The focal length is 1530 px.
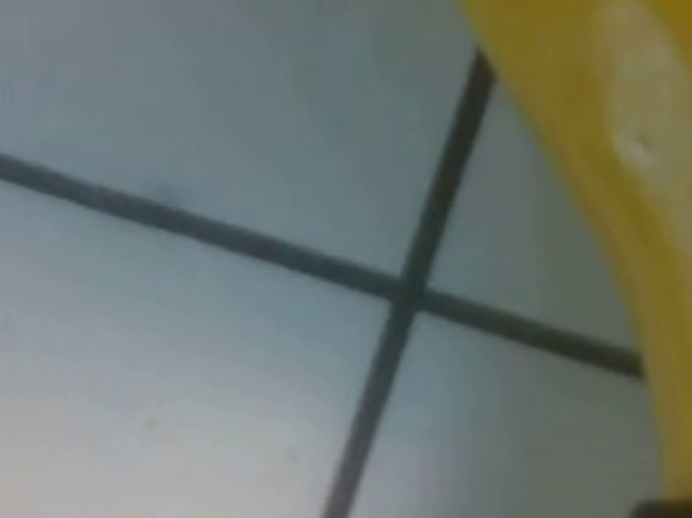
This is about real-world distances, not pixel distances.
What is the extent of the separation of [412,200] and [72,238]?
32mm

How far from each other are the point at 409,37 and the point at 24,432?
5.3cm

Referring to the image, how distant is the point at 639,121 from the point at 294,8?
0.046 m

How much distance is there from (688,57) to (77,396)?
0.236ft

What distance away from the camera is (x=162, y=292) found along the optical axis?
147 millimetres

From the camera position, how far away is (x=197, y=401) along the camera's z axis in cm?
14.9

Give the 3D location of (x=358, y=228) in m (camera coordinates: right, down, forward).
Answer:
(0.001, -0.003, 0.145)

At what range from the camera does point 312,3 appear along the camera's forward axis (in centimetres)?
14.2

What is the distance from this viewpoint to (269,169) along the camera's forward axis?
144mm

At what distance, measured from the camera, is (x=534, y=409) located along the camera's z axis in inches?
5.83

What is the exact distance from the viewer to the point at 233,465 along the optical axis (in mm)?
150

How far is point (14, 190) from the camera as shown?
0.474 ft

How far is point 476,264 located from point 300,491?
2.8 centimetres

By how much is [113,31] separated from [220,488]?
0.045 m

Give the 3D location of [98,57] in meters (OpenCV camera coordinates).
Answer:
(-0.023, -0.019, 0.142)

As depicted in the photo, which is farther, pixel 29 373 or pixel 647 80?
pixel 29 373

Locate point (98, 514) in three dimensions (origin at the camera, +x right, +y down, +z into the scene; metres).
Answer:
(-0.024, 0.025, 0.151)

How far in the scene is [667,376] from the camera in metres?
0.110

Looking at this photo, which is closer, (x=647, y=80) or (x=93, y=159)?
(x=647, y=80)

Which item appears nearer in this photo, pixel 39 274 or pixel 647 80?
pixel 647 80

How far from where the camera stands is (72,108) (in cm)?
14.3
